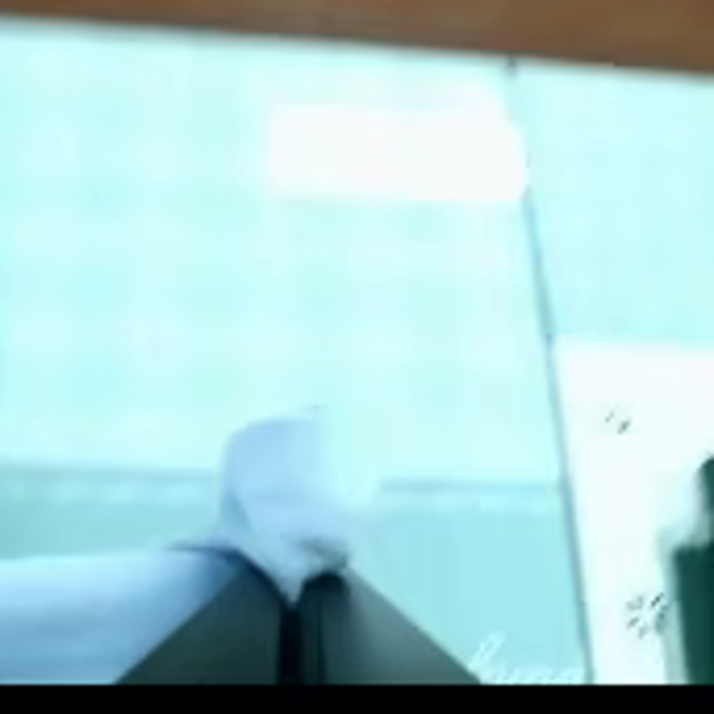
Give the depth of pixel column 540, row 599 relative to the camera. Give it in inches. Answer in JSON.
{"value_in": 25.4}
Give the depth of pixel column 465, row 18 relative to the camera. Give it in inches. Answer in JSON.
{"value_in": 32.2}
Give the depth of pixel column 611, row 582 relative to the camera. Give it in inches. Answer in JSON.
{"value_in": 26.1}
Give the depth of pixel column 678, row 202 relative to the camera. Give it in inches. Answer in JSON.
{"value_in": 31.4}
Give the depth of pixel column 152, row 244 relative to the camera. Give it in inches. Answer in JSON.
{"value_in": 26.8}
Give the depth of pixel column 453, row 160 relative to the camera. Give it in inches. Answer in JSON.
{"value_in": 30.1}
